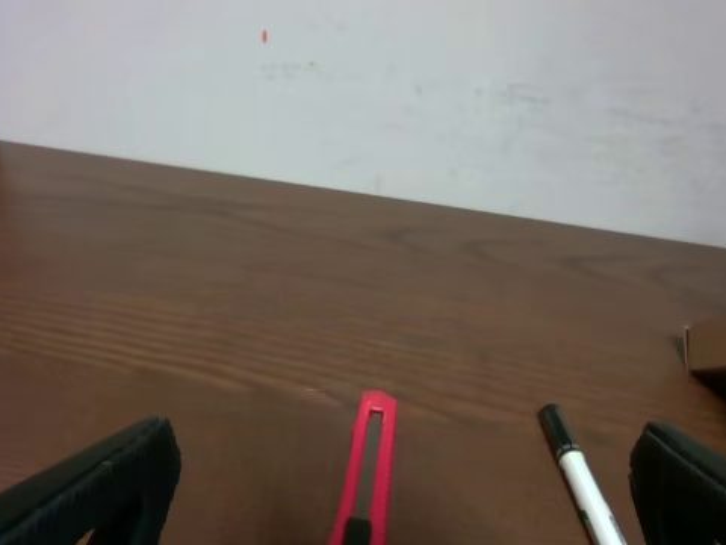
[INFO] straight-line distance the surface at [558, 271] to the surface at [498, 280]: 3.0 in.
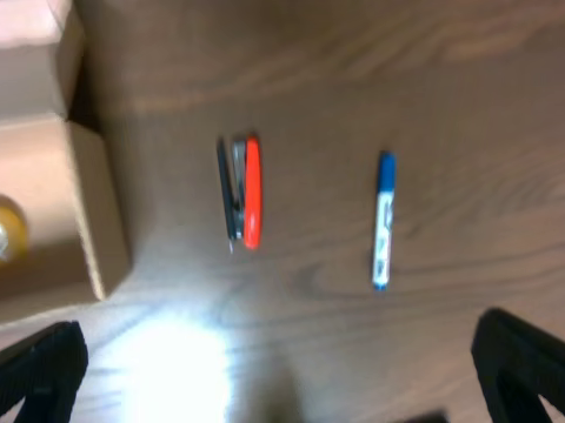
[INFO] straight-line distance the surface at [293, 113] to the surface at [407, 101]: 4.9 in.
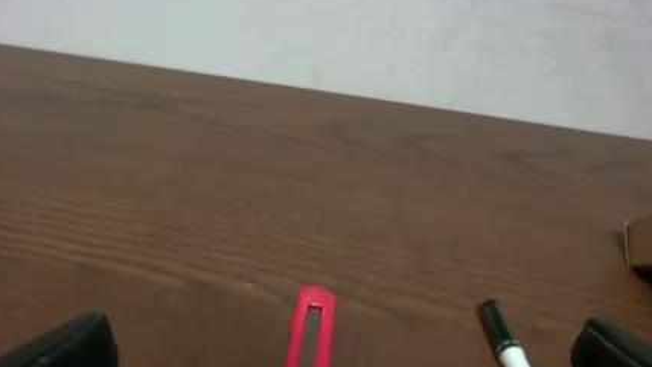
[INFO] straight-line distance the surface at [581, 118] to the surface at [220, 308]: 20.0 in.
